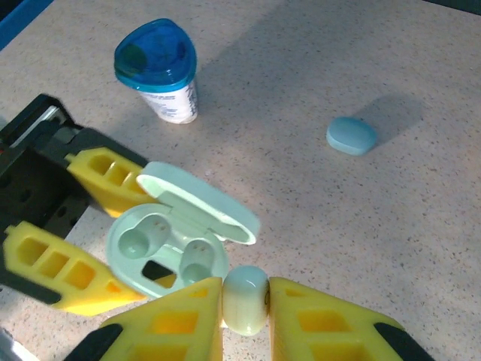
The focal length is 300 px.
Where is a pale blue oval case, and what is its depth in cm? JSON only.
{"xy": [349, 135], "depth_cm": 36.2}
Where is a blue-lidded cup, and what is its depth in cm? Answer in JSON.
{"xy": [155, 58], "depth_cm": 34.4}
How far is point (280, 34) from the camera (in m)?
0.468
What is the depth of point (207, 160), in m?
0.396
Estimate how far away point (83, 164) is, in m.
0.147
